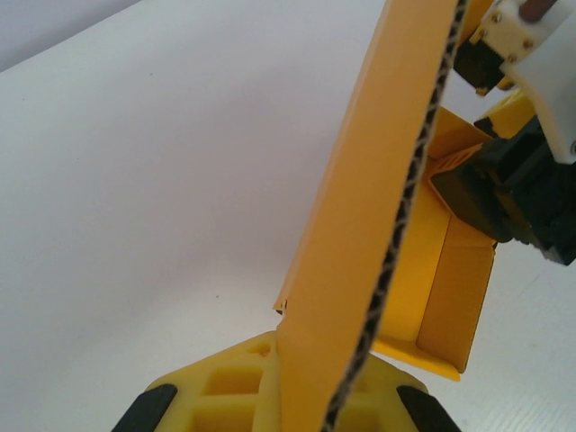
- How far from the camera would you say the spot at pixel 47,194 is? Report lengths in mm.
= 317
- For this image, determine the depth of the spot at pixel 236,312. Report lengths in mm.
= 276
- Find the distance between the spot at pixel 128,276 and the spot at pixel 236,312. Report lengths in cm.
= 9.5
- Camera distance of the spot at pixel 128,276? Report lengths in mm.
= 288
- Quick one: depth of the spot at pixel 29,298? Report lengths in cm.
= 28.2
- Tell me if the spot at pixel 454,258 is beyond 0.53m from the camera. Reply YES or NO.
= NO
